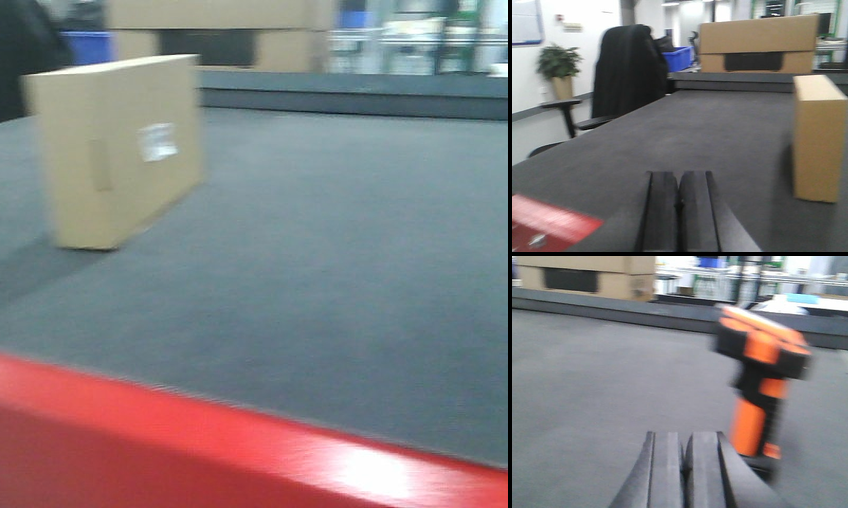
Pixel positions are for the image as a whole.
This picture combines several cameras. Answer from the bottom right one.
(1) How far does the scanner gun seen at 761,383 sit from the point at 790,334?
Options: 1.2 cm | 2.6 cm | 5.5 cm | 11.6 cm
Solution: 5.5 cm
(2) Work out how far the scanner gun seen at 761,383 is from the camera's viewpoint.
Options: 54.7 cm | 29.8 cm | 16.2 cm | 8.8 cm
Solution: 29.8 cm
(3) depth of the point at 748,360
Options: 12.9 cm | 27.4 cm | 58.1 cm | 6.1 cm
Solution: 27.4 cm
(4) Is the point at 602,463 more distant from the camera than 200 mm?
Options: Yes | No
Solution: Yes
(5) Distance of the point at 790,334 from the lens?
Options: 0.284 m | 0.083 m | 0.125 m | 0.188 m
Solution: 0.284 m
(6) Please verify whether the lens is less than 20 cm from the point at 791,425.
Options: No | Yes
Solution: No
